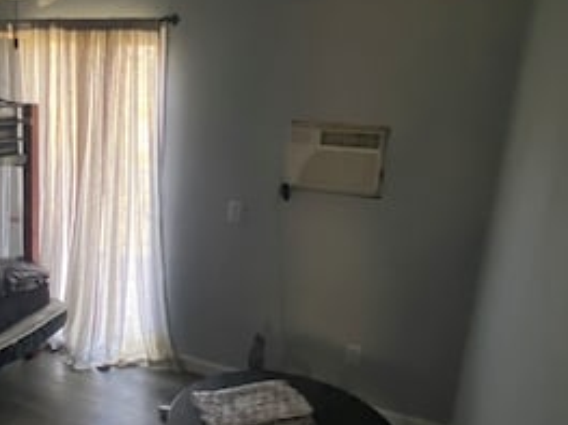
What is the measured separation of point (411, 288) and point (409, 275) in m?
0.07

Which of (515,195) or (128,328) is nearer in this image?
(515,195)

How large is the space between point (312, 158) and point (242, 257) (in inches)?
28.7

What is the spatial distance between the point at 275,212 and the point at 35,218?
4.98 ft

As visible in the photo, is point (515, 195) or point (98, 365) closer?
point (515, 195)

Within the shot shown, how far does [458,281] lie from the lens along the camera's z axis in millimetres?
3028

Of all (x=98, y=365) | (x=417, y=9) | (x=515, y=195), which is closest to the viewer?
(x=515, y=195)

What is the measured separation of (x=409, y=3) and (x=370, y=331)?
1.71 m

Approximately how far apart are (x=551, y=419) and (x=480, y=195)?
69.5 inches

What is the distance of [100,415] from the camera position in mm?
2943

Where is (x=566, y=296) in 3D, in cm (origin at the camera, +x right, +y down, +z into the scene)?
(60, 19, 135)

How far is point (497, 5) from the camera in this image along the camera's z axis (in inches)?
109

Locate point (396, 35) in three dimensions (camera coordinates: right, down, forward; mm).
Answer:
(521, -869, 2901)

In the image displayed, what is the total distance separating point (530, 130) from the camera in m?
2.19

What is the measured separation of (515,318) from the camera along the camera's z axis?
1865 millimetres

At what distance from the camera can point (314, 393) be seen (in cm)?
257

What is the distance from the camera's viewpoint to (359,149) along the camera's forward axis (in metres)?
3.02

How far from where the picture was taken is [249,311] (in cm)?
340

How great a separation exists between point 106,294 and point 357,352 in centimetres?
157

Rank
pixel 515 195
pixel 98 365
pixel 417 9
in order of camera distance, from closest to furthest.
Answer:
pixel 515 195
pixel 417 9
pixel 98 365

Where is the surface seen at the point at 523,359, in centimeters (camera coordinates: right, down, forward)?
(63, 40, 166)

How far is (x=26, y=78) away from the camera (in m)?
3.34

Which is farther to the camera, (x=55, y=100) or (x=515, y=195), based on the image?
(x=55, y=100)
